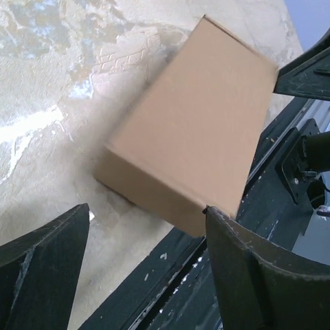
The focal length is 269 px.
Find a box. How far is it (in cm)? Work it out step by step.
Location: (194, 137)
Endpoints: (144, 92), (249, 166)
Span in the image = sqrt((249 - 144)^2 + (166 - 92)^2) = 128 px
Real span: about 9.1 cm
Distance from the camera = focal length * real span / span in the image = 269 * 9.1 / 128 = 19.1 cm
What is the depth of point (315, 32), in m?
0.588
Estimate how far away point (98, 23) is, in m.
0.230
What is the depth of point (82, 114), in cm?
20.4
